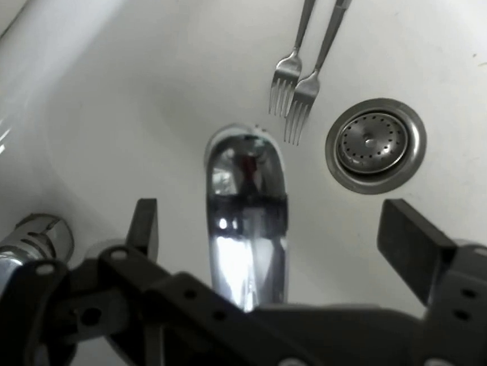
Sorting the chrome sprayer located at x=27, y=250 and the drain strainer located at x=374, y=145 by pixel x in descending order, which comes first, the chrome sprayer located at x=27, y=250 or the drain strainer located at x=374, y=145?
the drain strainer
Sweeping your eyes left to right across the picture, which one do you see second, the chrome sprayer located at x=27, y=250 or the drain strainer located at x=374, y=145?
the drain strainer
